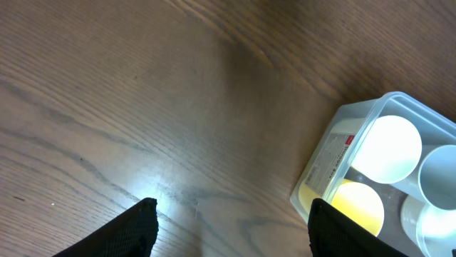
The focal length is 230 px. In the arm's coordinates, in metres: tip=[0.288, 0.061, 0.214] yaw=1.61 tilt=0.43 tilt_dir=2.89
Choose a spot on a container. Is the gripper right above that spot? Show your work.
Container: at (338, 147)
Where the gripper would land: (207, 146)
Offset right in the picture ≈ 0.151 m
Offset up in the picture ≈ 0.006 m
Picture right, in the arm's axes = (cos(yaw), sin(yaw)) = (cos(1.61), sin(1.61)) = (-0.039, 0.999)
Picture up, in the arm's axes = (-sin(yaw), cos(yaw)) = (-0.999, -0.039)
Move = offset right * picture right + offset up * picture up = 0.151 * (-0.039, 0.999) + 0.006 * (-0.999, -0.039) = (-0.012, 0.151) m
Target = tip + move = (0.288, 0.061) + (-0.012, 0.151) = (0.276, 0.212) m
Distance to move = sqrt((-0.012)^2 + 0.151^2) = 0.151 m
Lined up (within 0.02 m)? 0.151 >= 0.02, so no
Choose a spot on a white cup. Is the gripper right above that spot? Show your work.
White cup: at (429, 184)
Where the gripper would land: (207, 146)
Offset right in the picture ≈ 0.260 m
Offset up in the picture ≈ -0.036 m
Picture right, in the arm's axes = (cos(yaw), sin(yaw)) = (cos(1.61), sin(1.61)) = (-0.039, 0.999)
Picture up, in the arm's axes = (-sin(yaw), cos(yaw)) = (-0.999, -0.039)
Move = offset right * picture right + offset up * picture up = 0.260 * (-0.039, 0.999) + (-0.036) * (-0.999, -0.039) = (0.026, 0.261) m
Target = tip + move = (0.288, 0.061) + (0.026, 0.261) = (0.314, 0.322) m
Distance to move = sqrt(0.026^2 + 0.261^2) = 0.262 m
Lined up (within 0.02 m)? 0.262 >= 0.02, so no
